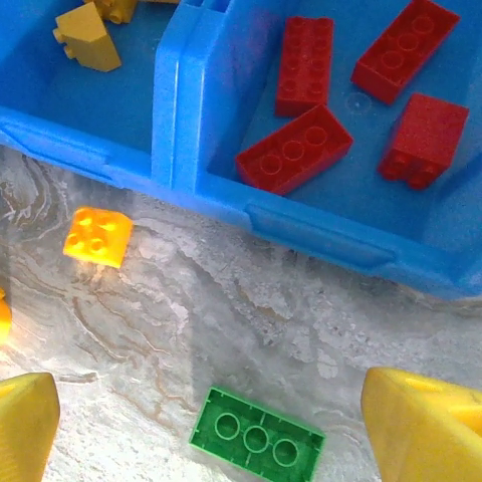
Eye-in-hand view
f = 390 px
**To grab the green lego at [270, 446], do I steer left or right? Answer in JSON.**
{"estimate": "right"}

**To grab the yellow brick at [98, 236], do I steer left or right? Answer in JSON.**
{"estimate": "left"}

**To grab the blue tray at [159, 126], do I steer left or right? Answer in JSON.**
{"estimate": "left"}

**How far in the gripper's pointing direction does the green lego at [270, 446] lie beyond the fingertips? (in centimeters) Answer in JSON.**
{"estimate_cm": 7.1}

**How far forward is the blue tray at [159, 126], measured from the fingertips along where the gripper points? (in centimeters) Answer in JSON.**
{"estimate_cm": 11.7}

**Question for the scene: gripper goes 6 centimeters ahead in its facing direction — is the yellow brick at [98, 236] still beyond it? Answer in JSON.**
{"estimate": true}

